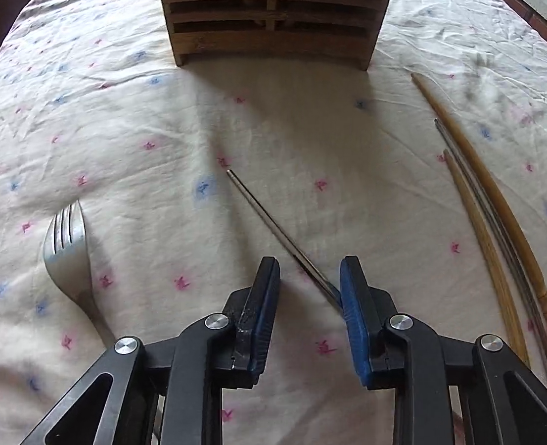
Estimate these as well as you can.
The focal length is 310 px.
Order the point at 317,361 and the steel chopstick at pixel 280,231 by distance to the camera: which is closest? Format: JSON
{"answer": "point at 317,361"}
Note to self: check how much farther the point at 536,129 is from the camera than the point at 304,11. (in inches) Format: JSON
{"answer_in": 0.9}
What is the depth value of the point at 444,42 in inches? Format: JSON
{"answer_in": 8.5}
How far from the camera would you say the point at 346,74 is in inches? Format: JSON
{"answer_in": 7.3}
Guess how far the point at 404,372 is from the lens. (in inches) Format: JSON
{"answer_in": 2.5}
Could you estimate how far the point at 453,217 is from the camera in inches? Format: JSON
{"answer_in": 5.6}
